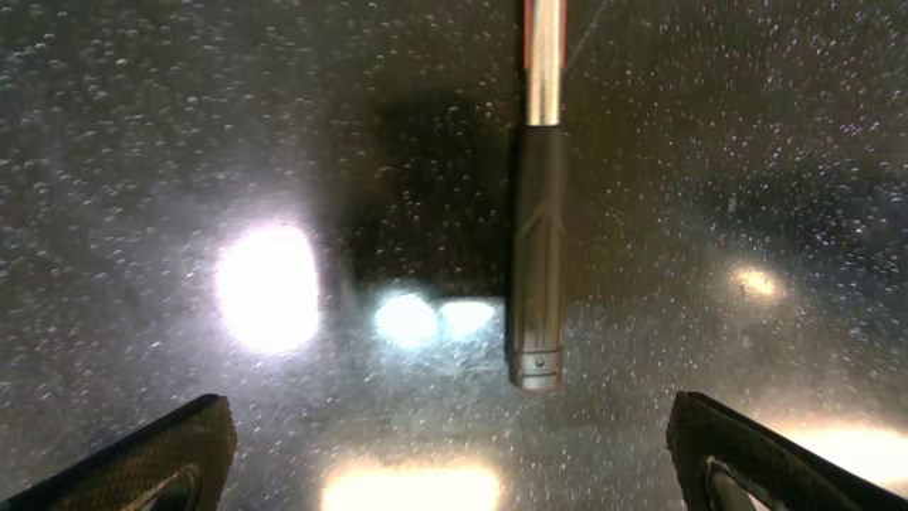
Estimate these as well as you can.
**Question:** I'm trying to aim at the black-gripped steel hammer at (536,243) — tell me the sideways and up/down shift. Report lengths in cm.
**Answer:** 2.3 centimeters to the right, 1.6 centimeters up

**Question:** What advance is still needed to bring the fingertips level with the black-gripped steel hammer? Report lengths in cm.
**Answer:** Approx. 4.5 centimeters

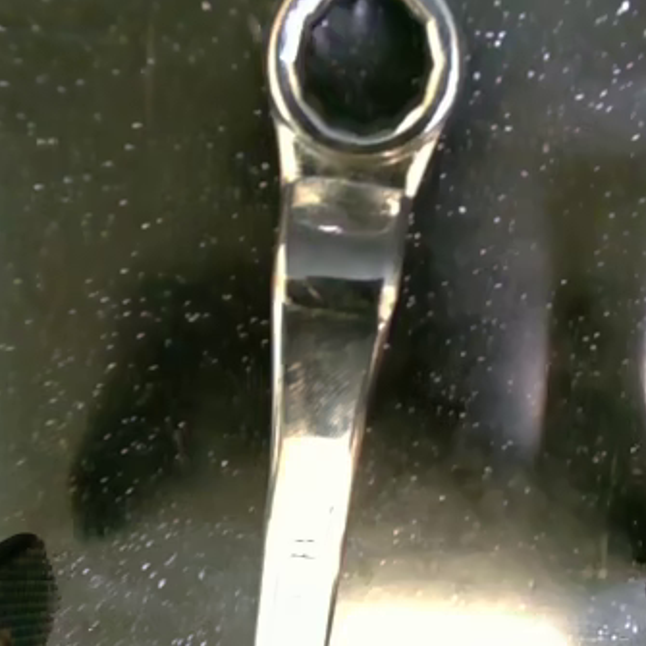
**Question:** I'm trying to aim at the wrench at (332,380) — tell me the sideways and up/down shift. Report lengths in cm.
**Answer:** 0.1 centimeters to the left, 3.2 centimeters up

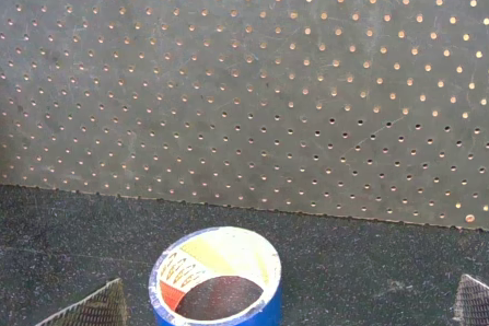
**Question:** I'm trying to aim at the tape roll at (217,294) — tell me the sideways and up/down shift. Report lengths in cm.
**Answer:** 6.2 centimeters to the left, 14.7 centimeters down

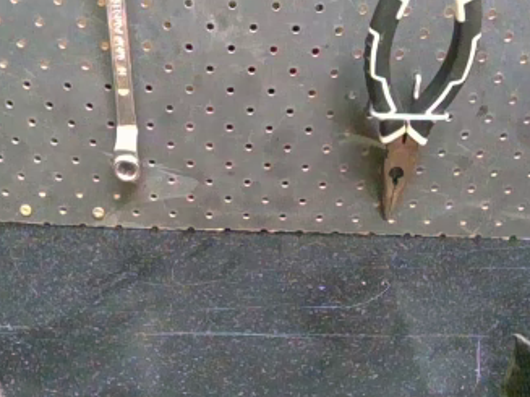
**Question:** I'm trying to aim at the slim silver wrench at (115,29) — tell me the sideways and up/down shift. Report lengths in cm.
**Answer:** 8.8 centimeters to the left, 1.3 centimeters up

